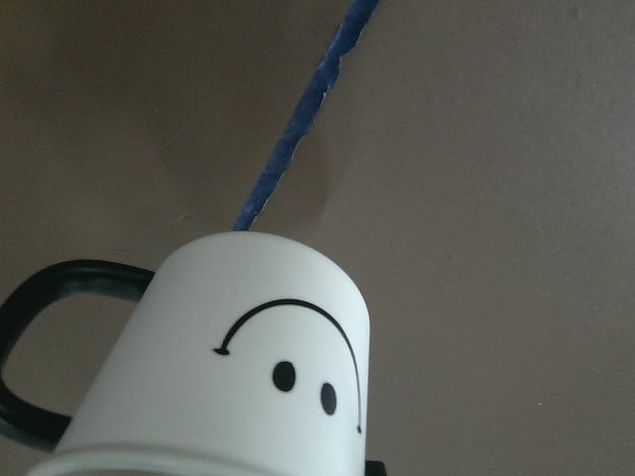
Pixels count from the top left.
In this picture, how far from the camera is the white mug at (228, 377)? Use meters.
Estimated at 0.095 meters.

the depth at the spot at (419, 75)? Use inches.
Close to 7.5 inches.

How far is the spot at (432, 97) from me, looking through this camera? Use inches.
The camera is 7.7 inches from the spot at (432, 97).

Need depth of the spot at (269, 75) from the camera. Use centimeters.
Depth: 19.0 centimeters.

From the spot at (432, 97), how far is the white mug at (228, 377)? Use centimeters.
Straight line: 15.1 centimeters.

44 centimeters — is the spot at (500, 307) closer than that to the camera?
Yes

